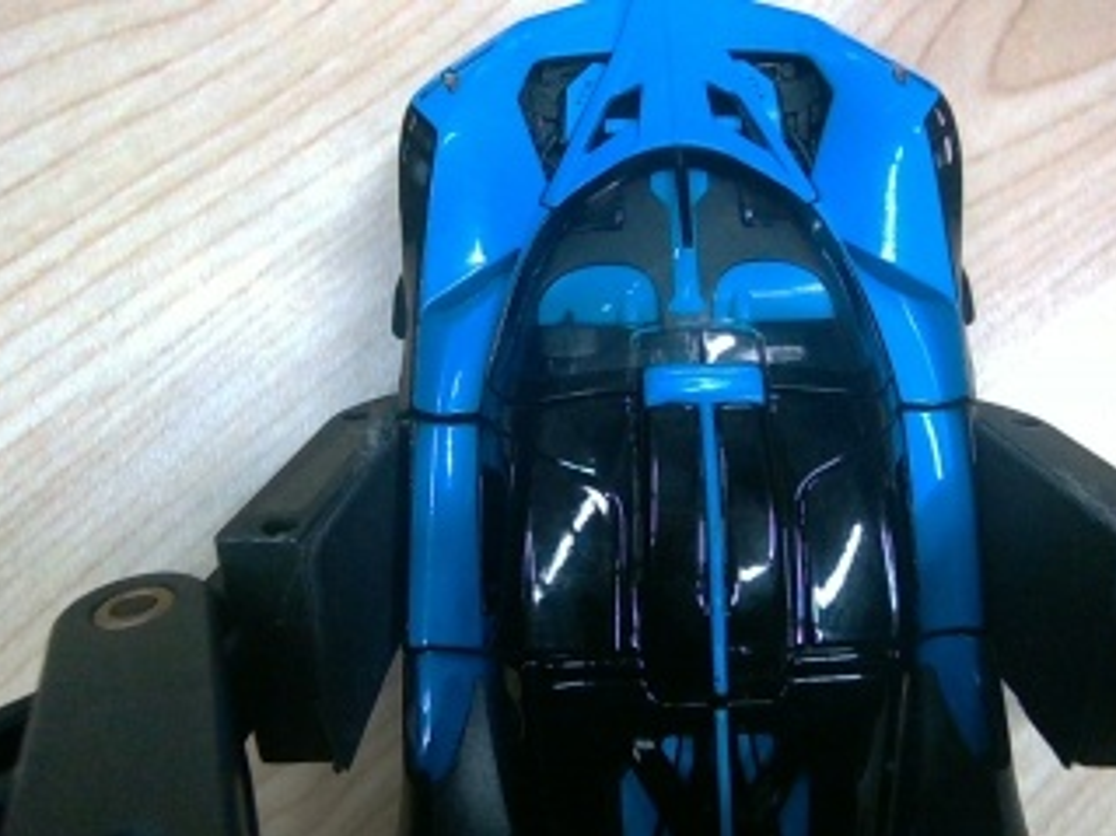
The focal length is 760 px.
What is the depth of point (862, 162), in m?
0.083
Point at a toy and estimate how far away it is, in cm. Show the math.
Position in the image: (683, 334)
Edge pixels: (404, 428), (967, 411)
Apparent size = sqrt((967 - 404)^2 + (428 - 411)^2) = 563 px
Actual size ≈ 5.9 cm
Distance = focal length * actual size / apparent size = 760 * 5.9 / 563 = 8.0 cm
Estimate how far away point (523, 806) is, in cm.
7.0
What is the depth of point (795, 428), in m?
0.075
